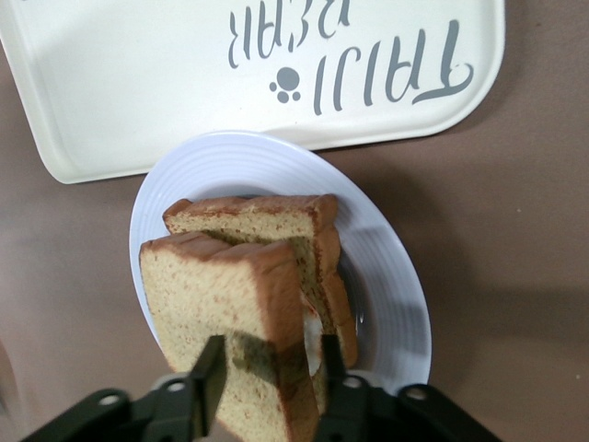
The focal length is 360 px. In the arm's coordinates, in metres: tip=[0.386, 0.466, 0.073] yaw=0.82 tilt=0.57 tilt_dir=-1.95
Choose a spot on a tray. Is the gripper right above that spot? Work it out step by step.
Tray: at (185, 75)
Where the gripper would land: (273, 352)
Error right in the picture ≈ -0.112 m
Error up in the picture ≈ 0.128 m
Picture right, in the arm's axes = (cos(yaw), sin(yaw)) = (cos(0.82), sin(0.82)) = (0.682, 0.731)
Picture up, in the arm's axes = (-sin(yaw), cos(yaw)) = (-0.731, 0.682)
Move = error right × picture right + error up × picture up = -0.112 × (0.682, 0.731) + 0.128 × (-0.731, 0.682) = (-0.170, 0.005) m
Target = tip + move = (0.386, 0.466) + (-0.170, 0.005) = (0.216, 0.471) m
Distance to move = √((-0.170)² + 0.005²) = 0.170 m
Lined up (within 0.02 m)? 0.170 ≥ 0.02, so no
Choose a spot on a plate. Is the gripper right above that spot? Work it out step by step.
Plate: at (386, 296)
Where the gripper would land: (273, 352)
Error right in the picture ≈ 0.040 m
Error up in the picture ≈ 0.018 m
Picture right, in the arm's axes = (cos(yaw), sin(yaw)) = (cos(0.82), sin(0.82)) = (0.682, 0.731)
Picture up, in the arm's axes = (-sin(yaw), cos(yaw)) = (-0.731, 0.682)
Move = error right × picture right + error up × picture up = 0.040 × (0.682, 0.731) + 0.018 × (-0.731, 0.682) = (0.014, 0.042) m
Target = tip + move = (0.386, 0.466) + (0.014, 0.042) = (0.400, 0.508) m
Distance to move = √(0.014² + 0.042²) = 0.044 m
Lined up (within 0.02 m)? 0.044 ≥ 0.02, so no
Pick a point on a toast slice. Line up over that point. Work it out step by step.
Toast slice: at (248, 215)
Where the gripper would land: (273, 352)
Error right in the picture ≈ -0.032 m
Error up in the picture ≈ 0.053 m
Picture right, in the arm's axes = (cos(yaw), sin(yaw)) = (cos(0.82), sin(0.82)) = (0.682, 0.731)
Picture up, in the arm's axes = (-sin(yaw), cos(yaw)) = (-0.731, 0.682)
Move = error right × picture right + error up × picture up = -0.032 × (0.682, 0.731) + 0.053 × (-0.731, 0.682) = (-0.061, 0.013) m
Target = tip + move = (0.386, 0.466) + (-0.061, 0.013) = (0.325, 0.479) m
Distance to move = √((-0.061)² + 0.013²) = 0.062 m
Lined up to begin with (within 0.02 m)? 0.062 ≥ 0.02, so no
